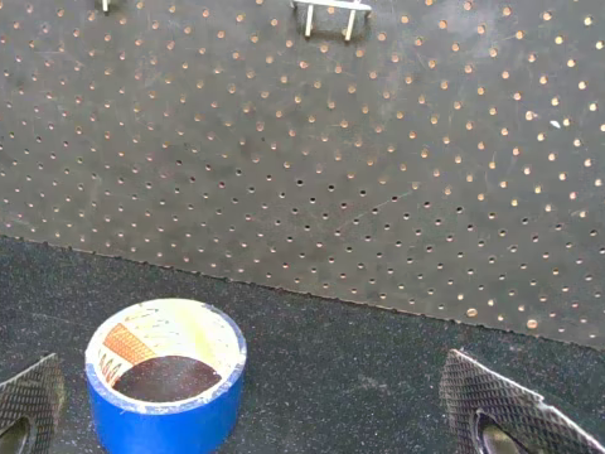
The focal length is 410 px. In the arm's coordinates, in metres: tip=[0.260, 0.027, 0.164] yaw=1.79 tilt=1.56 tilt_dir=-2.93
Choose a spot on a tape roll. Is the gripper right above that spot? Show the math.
Tape roll: pixel (165, 372)
Spot straight below the gripper: below the picture
Gap right in the picture ~ -0.045 m
Gap up in the picture ~ 0.125 m
Picture right, in the arm's axes = (cos(yaw), sin(yaw)) = (cos(1.79), sin(1.79)) = (-0.217, 0.976)
Picture up, in the arm's axes = (-sin(yaw), cos(yaw)) = (-0.976, -0.217)
Move = gap right * picture right + gap up * picture up = -0.045 * (-0.217, 0.976) + 0.125 * (-0.976, -0.217) = (-0.112, -0.071) m
New position = tip + move = (0.260, 0.027) + (-0.112, -0.071) = (0.148, -0.044) m
Length of the move = sqrt((-0.112)**2 + (-0.071)**2) = 0.133 m
Lined up (within 0.02 m)? 0.133 >= 0.02, so no
